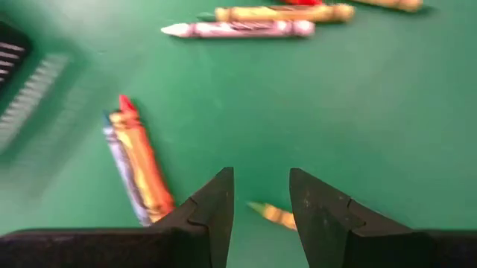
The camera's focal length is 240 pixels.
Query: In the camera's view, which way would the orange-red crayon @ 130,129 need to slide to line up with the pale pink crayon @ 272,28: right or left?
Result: right
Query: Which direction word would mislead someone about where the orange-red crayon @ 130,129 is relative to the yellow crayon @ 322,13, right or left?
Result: right
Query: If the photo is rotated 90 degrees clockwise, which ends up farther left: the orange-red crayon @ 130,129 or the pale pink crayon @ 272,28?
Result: the orange-red crayon
